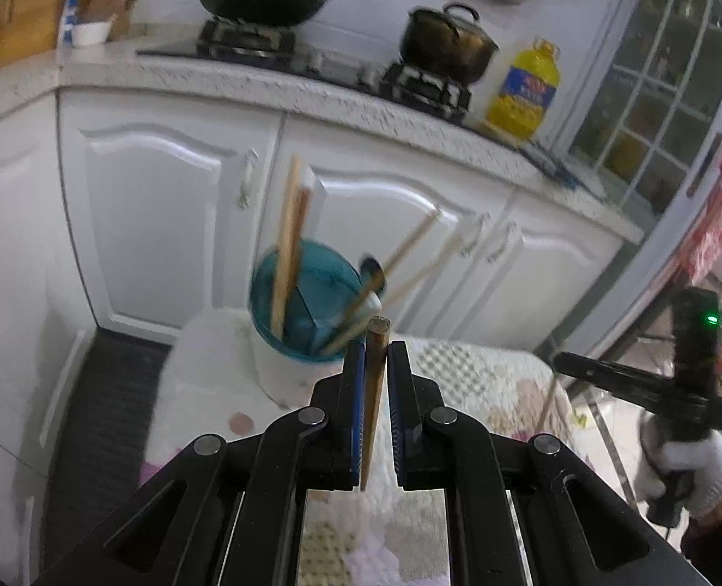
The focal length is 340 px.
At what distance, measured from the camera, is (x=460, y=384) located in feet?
1.473

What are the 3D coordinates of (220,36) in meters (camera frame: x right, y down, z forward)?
(-0.331, -0.577, 0.550)

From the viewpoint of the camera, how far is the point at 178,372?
33.4 cm

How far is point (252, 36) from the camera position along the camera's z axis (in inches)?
22.08

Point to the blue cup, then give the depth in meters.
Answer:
(308, 298), 0.355 meters

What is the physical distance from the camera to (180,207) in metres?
0.540

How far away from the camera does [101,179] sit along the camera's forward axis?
1.538 ft

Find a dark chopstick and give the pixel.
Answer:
(374, 396)

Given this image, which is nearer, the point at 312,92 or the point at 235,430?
the point at 235,430

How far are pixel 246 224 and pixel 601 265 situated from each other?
2.957 ft

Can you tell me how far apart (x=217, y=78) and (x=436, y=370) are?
20.69 inches

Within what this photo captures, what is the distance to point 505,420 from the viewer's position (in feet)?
1.390

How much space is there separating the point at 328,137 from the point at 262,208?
0.174m

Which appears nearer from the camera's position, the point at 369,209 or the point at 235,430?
the point at 235,430

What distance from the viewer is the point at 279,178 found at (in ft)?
1.737

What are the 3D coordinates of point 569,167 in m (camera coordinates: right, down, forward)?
(0.567, -0.335, 0.740)

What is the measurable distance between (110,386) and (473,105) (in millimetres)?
1399

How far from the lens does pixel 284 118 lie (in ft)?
1.509
